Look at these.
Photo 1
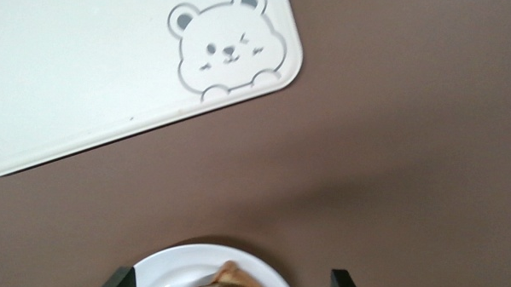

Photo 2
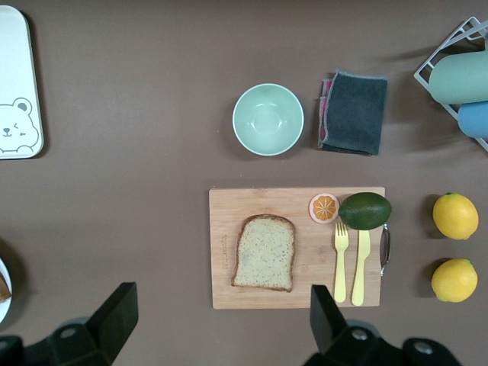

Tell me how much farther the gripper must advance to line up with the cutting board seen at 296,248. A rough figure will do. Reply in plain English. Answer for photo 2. The cutting board seen at 296,248: 39 cm.
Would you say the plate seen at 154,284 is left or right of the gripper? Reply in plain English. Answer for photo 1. Left for the plate seen at 154,284.
